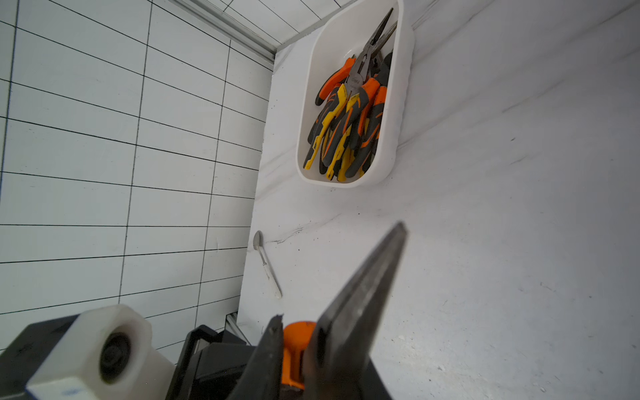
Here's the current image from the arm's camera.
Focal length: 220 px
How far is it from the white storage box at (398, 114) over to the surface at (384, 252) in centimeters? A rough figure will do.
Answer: 29 cm
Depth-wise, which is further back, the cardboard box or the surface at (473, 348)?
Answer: not visible
